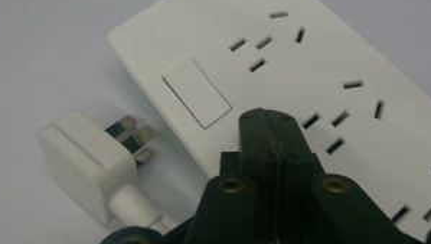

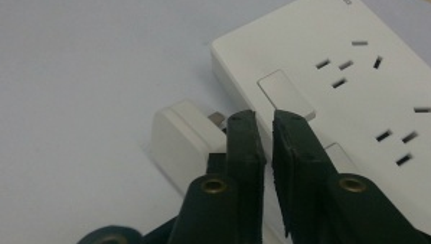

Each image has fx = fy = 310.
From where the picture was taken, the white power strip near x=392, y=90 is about 6 inches away.
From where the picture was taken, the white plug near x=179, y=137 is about 5 inches away.
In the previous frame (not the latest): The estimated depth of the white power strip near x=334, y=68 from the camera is 5 inches.
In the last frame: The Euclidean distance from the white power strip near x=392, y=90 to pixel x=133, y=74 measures 6 inches.
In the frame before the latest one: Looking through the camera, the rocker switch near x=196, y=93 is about 5 inches away.
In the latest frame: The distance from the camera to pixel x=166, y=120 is 5 inches.
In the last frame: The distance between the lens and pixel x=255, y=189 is 3 inches.
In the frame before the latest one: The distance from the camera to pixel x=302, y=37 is 5 inches.
